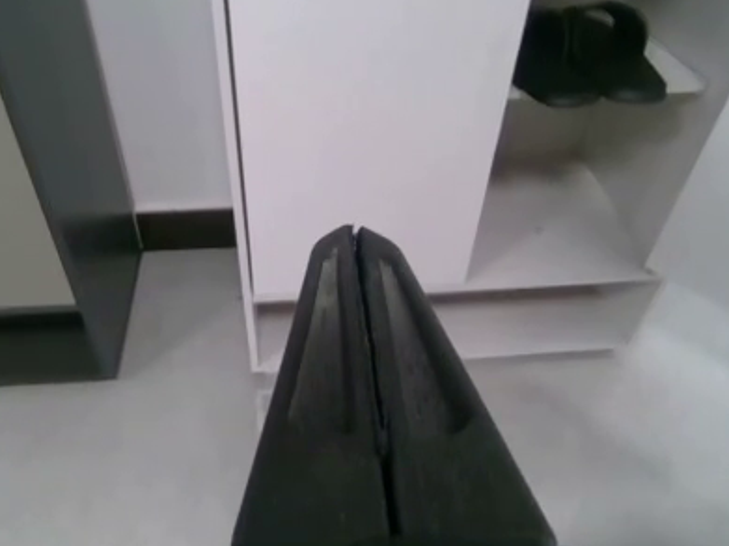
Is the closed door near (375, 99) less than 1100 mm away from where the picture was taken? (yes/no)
yes
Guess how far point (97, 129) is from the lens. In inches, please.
roughly 28.8 in
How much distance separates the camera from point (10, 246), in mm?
roughly 589 mm
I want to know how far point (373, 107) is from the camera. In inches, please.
roughly 21.7 in
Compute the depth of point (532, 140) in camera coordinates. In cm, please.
roughly 90.7 cm
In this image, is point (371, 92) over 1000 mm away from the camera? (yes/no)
no
